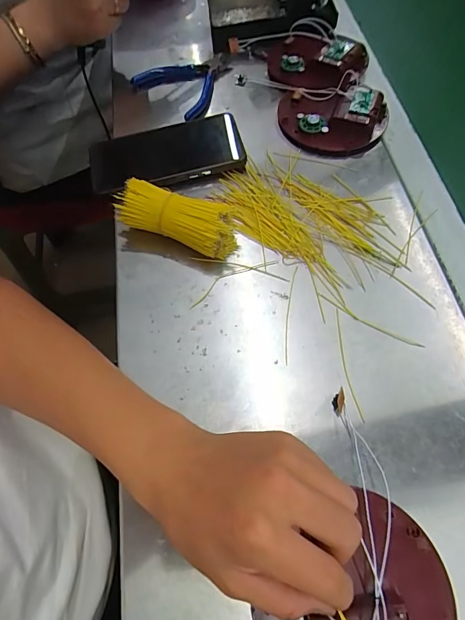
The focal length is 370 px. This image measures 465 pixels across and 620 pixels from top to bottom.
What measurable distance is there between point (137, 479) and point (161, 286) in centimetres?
16.9

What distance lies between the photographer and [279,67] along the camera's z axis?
454 millimetres

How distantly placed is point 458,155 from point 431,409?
1077 mm

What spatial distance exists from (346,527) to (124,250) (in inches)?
12.69

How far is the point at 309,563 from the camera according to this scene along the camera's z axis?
0.184 metres

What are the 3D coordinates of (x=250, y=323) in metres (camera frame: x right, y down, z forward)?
(0.016, 0.012, 0.323)

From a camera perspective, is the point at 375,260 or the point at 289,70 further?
the point at 289,70

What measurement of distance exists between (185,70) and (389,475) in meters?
0.515

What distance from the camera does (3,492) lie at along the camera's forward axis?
0.881ft

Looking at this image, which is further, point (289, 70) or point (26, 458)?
point (289, 70)

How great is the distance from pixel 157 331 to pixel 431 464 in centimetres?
23.6

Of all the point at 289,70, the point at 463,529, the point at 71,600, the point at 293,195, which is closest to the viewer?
the point at 463,529

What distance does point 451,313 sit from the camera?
1.051 feet

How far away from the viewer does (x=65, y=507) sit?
0.320 metres

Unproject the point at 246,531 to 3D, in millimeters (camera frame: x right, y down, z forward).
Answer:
(7, 107, 182)

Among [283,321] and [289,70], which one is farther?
[289,70]

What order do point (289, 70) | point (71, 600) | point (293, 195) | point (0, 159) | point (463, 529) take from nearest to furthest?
point (463, 529)
point (71, 600)
point (293, 195)
point (289, 70)
point (0, 159)

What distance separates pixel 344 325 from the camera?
0.320m

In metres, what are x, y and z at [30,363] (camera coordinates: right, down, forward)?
(-0.144, 0.038, 0.267)

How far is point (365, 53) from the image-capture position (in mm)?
445

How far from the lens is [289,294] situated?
1.098ft

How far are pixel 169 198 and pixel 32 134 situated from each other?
43.5 centimetres

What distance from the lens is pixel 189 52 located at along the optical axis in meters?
0.557
